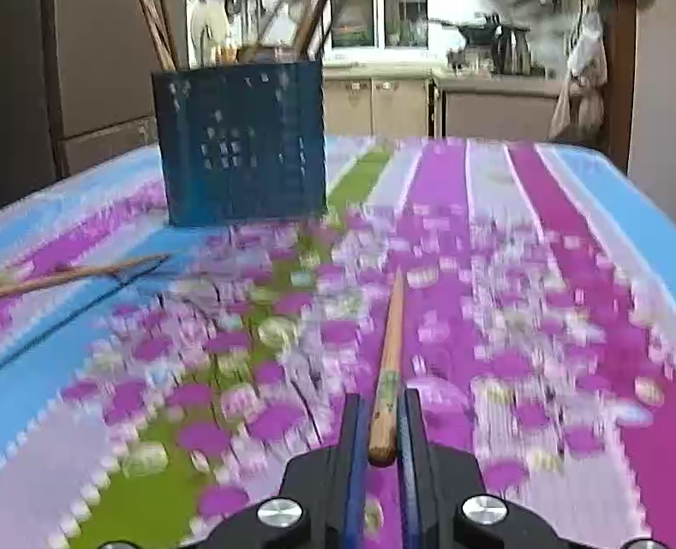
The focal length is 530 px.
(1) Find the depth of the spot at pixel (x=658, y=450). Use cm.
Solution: 17.5 cm
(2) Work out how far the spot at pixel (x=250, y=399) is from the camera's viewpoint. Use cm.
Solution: 22.9 cm
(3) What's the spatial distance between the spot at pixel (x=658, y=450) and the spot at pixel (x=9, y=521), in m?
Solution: 0.259 m
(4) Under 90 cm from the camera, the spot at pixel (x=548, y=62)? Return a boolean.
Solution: false
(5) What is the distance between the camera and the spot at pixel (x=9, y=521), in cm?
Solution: 15.8 cm
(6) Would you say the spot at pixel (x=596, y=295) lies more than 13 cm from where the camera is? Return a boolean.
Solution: true
